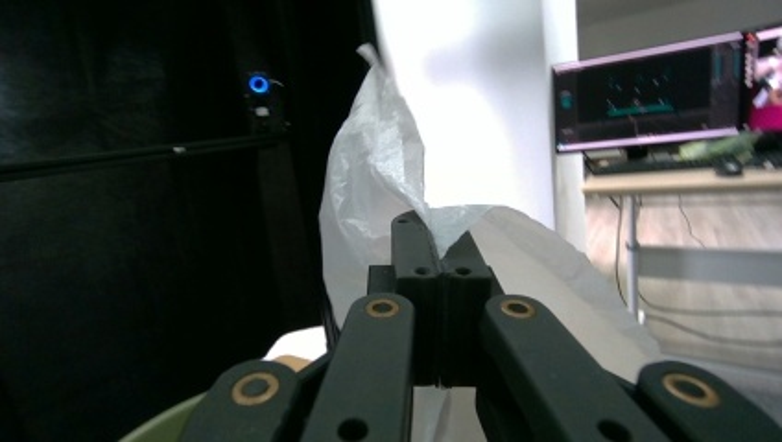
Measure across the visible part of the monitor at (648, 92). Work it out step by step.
Real size ~ 34.5 cm
Edges: (642, 51), (657, 144)
Size in pixels = sqrt((657 - 642)**2 + (144 - 51)**2) = 94 px
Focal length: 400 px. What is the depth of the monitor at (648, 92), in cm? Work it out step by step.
Distance = focal length * real size / size in pixels = 400 * 34.5 / 94 = 146.8 cm
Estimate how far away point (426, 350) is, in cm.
8.2
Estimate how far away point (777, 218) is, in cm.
267.5
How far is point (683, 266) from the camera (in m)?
1.584
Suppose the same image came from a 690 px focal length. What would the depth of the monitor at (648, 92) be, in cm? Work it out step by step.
Distance = focal length * real size / size in pixels = 690 * 34.5 / 94 = 253.2 cm
